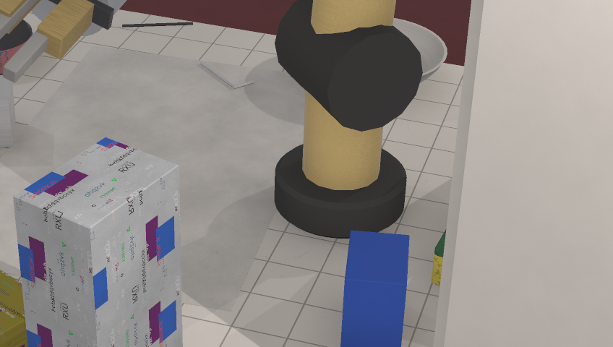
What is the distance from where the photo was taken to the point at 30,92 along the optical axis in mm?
1287

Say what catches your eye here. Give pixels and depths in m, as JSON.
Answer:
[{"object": "box", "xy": [374, 290], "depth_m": 0.937}, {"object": "hex key", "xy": [225, 79], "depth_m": 1.317}]

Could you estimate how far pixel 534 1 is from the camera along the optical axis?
2.236 ft

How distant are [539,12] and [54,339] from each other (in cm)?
39.4

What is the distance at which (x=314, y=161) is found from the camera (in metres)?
1.089

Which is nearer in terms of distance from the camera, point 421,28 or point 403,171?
point 403,171

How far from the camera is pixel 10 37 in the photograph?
1309 mm

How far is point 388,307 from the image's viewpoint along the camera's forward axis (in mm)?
944

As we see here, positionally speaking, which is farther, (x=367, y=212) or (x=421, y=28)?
(x=421, y=28)

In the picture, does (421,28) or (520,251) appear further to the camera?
(421,28)

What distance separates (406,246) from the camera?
0.972 metres

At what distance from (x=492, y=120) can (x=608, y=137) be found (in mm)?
64

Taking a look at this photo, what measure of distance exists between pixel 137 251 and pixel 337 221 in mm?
262

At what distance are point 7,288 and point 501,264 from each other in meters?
0.397

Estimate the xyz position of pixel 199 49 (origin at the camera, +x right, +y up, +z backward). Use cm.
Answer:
(-11.2, 13.0, -137.8)

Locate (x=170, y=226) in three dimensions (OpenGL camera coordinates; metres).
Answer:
(-0.091, -0.036, -0.881)

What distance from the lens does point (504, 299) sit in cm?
78.1

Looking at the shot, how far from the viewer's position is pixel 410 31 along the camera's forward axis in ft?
4.492
